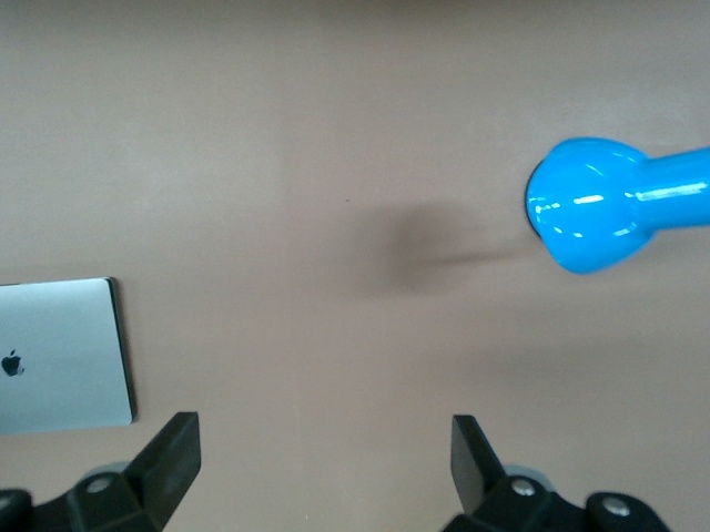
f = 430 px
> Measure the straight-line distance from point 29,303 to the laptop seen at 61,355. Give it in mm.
About 83 mm
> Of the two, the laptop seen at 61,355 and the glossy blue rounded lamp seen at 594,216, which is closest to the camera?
The glossy blue rounded lamp
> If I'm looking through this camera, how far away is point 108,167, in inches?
About 22.4 in
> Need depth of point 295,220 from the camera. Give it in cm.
About 57.9 cm
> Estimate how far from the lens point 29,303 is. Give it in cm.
About 58.0 cm
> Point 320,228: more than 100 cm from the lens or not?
No
